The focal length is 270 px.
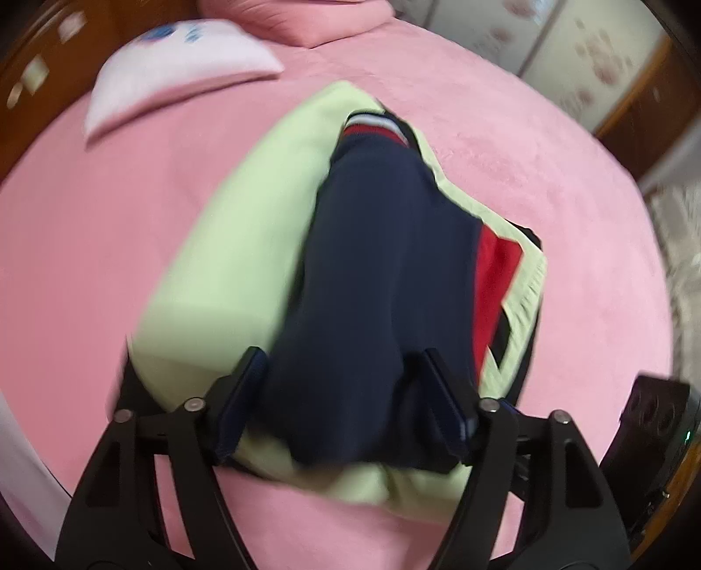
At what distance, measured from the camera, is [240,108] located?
1.239ft

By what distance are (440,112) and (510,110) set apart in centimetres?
36.3

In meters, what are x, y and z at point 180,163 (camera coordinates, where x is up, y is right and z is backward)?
(0.180, -0.253, -0.317)

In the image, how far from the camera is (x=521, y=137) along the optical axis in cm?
53.8

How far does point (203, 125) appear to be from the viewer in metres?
0.351

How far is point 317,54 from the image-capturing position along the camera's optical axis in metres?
0.522

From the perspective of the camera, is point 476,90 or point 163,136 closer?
point 163,136

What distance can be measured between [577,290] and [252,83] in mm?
776

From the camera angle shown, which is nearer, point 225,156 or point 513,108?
point 225,156

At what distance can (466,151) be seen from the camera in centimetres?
45.0

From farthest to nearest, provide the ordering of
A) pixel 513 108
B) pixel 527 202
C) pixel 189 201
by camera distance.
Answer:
pixel 513 108 → pixel 527 202 → pixel 189 201

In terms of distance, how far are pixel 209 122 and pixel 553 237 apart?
26.77 inches

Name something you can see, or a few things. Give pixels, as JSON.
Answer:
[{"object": "folded pale green garment", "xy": [246, 262]}, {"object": "white pillow", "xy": [175, 57]}, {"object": "pink bed", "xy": [88, 210]}]

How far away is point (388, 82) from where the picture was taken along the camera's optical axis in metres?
0.505

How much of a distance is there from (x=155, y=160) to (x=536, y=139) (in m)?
0.931

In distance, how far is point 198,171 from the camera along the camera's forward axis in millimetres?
316

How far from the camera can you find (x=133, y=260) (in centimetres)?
25.9

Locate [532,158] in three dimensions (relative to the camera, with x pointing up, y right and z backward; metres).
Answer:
(0.314, 0.468, -0.508)
